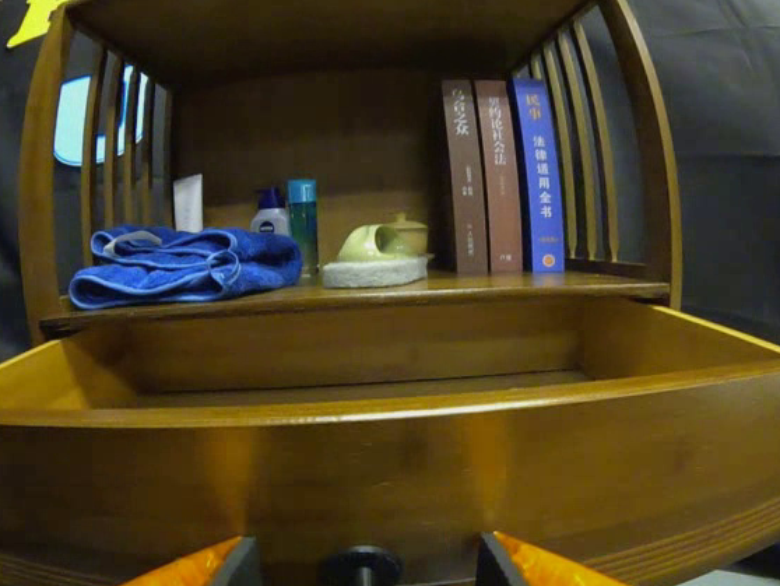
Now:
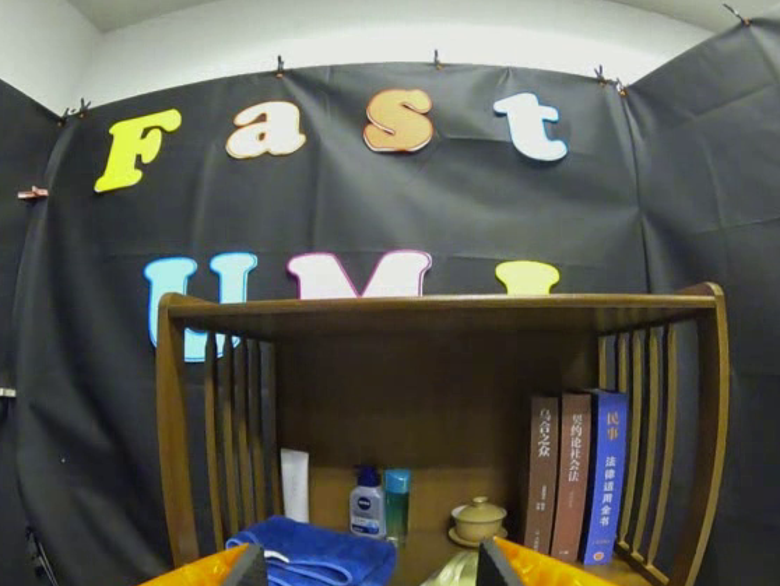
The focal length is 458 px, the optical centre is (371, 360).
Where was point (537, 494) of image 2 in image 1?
[461, 177]
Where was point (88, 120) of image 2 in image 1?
[7, 1]
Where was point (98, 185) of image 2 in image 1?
[11, 42]
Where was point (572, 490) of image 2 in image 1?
[501, 174]
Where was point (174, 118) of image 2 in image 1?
out of view
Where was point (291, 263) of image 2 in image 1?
hidden
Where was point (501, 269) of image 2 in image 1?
hidden
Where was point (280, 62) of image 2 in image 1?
out of view
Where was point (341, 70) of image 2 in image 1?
out of view
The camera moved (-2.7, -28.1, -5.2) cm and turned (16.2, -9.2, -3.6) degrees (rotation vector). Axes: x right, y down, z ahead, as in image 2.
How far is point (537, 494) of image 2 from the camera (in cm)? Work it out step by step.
In image 1: (461, 177)
Lens distortion: too large to triangulate
Depth: about 53.6 cm
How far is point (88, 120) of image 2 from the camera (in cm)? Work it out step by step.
In image 1: (7, 1)
Lens distortion: too large to triangulate
Depth: about 119.4 cm
